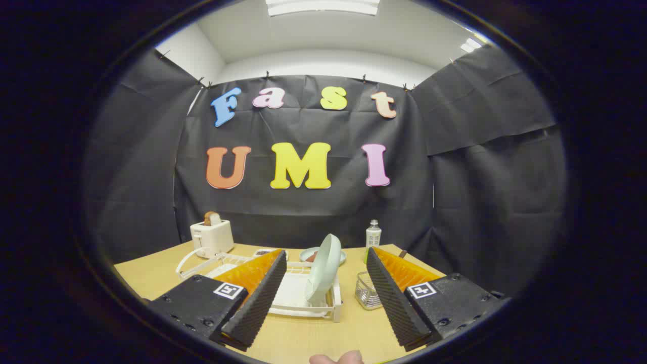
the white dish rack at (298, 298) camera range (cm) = 32.3
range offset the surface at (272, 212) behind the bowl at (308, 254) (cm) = 18.4
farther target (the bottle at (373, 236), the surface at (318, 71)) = surface at (318, 71)
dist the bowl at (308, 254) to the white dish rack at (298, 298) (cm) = 38.6
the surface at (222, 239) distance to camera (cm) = 56.9
